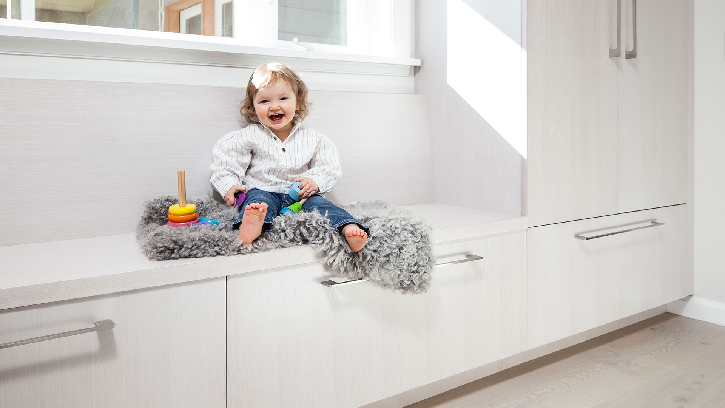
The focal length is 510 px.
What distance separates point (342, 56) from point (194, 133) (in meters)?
0.56

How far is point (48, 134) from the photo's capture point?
1229mm

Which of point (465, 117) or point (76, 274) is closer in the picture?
point (76, 274)

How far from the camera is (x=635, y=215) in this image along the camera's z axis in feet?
6.05

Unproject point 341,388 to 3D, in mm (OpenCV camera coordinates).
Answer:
(-48, 432, 1191)

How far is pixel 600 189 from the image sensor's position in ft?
5.62

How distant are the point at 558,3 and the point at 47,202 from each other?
1526 mm

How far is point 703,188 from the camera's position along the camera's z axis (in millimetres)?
2068

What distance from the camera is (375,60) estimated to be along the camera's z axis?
5.77 feet

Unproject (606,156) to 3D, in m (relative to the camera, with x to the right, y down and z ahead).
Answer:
(0.83, -0.16, 1.73)

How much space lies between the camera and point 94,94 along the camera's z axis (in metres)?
1.29

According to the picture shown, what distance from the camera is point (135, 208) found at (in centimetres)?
133

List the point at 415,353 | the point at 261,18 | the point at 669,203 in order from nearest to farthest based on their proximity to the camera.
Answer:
the point at 415,353, the point at 261,18, the point at 669,203

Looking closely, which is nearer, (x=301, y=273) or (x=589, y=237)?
(x=301, y=273)

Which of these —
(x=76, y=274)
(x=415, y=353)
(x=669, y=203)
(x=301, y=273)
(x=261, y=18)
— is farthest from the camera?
(x=669, y=203)

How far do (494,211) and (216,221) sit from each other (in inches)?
34.2

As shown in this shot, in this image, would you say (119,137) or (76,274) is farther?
(119,137)

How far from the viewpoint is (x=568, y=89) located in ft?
5.28

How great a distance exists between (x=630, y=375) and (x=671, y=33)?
1.28 metres

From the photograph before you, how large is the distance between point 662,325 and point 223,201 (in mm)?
1805

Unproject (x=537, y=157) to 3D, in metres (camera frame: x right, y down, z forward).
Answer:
(0.53, -0.14, 1.54)

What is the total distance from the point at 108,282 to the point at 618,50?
168 cm

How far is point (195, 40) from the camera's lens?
5.00 feet
